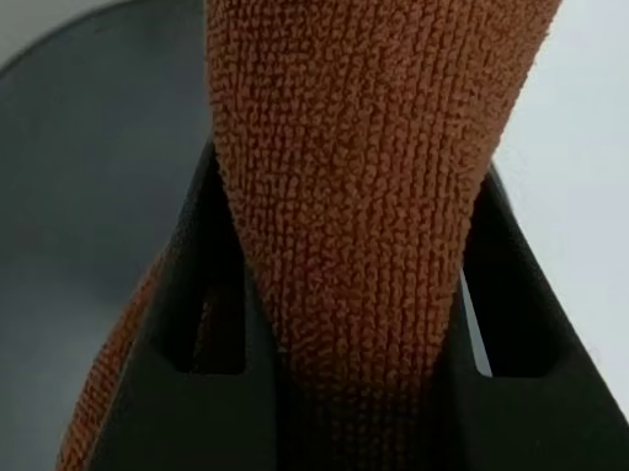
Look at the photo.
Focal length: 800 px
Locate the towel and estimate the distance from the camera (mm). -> 399,21, 82 millimetres
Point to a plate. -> 44,228
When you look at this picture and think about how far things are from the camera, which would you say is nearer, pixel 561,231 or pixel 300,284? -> pixel 300,284
